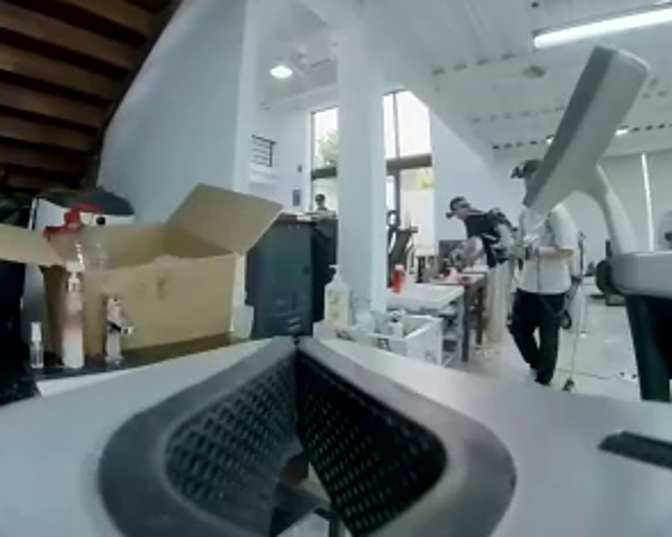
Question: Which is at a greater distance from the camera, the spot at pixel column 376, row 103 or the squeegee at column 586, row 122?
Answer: the spot at pixel column 376, row 103

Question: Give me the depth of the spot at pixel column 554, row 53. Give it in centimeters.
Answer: about 256.7 centimeters

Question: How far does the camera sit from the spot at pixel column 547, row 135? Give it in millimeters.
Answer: about 4562 millimeters

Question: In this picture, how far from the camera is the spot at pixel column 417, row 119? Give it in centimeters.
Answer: about 478.1 centimeters

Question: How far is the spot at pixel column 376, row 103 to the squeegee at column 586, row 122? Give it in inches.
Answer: about 84.3 inches

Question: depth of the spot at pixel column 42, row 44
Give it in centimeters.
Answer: about 130.3 centimeters

